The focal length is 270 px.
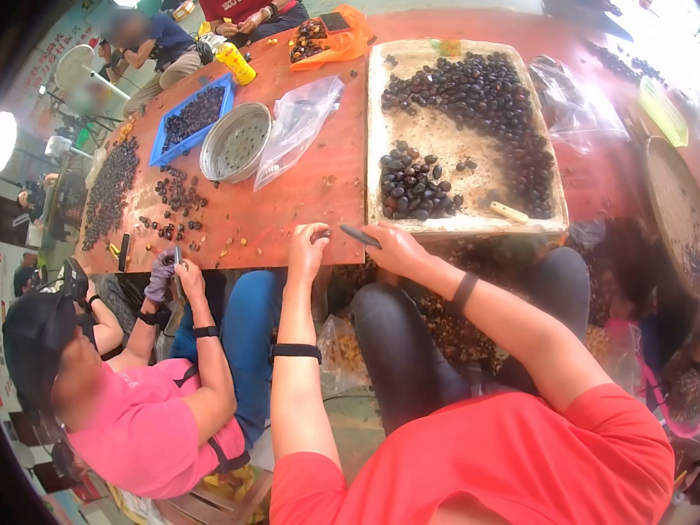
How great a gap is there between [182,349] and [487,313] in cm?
103.8

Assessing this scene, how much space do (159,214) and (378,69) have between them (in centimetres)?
82.9

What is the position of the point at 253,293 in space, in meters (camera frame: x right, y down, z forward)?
(-0.200, 0.062, 0.528)

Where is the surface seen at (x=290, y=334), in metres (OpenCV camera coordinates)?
(-0.104, 0.122, 0.444)

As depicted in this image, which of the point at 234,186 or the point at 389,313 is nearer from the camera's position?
the point at 389,313

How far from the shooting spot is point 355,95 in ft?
2.015

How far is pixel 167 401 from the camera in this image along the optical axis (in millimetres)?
399

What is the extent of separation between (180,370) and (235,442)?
0.743 ft

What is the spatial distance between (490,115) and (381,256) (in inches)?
17.34

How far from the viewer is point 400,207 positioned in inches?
20.37

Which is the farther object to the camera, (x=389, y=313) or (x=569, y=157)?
(x=569, y=157)

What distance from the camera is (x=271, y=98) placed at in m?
0.711

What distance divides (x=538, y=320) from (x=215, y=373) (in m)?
0.601

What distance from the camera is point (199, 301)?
555 millimetres

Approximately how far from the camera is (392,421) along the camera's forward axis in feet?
1.492

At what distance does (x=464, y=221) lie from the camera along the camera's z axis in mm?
497

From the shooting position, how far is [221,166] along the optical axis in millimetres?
675

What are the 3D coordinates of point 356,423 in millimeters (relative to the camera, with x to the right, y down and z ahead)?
(10, 617, 904)

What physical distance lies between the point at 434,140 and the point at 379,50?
35.8 centimetres

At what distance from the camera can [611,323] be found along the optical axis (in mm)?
636
